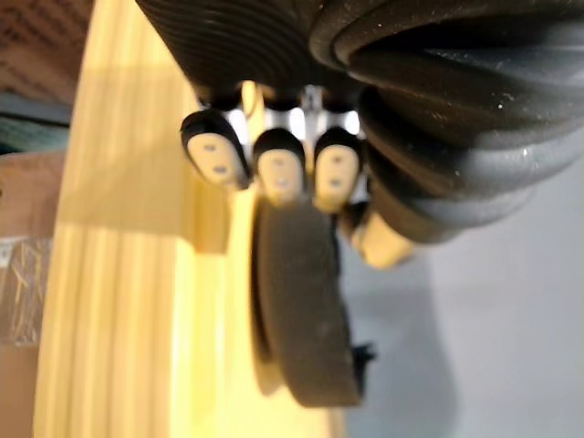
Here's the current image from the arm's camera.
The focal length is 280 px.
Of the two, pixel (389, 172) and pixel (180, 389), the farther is pixel (180, 389).
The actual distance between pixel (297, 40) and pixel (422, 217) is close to 5.4 centimetres.
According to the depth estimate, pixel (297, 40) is 6.7 centimetres from the camera.
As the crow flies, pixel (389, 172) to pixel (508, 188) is 2.6 centimetres.
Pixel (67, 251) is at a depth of 12.1 centimetres.
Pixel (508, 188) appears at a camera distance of 6.4 centimetres.
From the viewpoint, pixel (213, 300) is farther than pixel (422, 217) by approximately 4.9 centimetres.
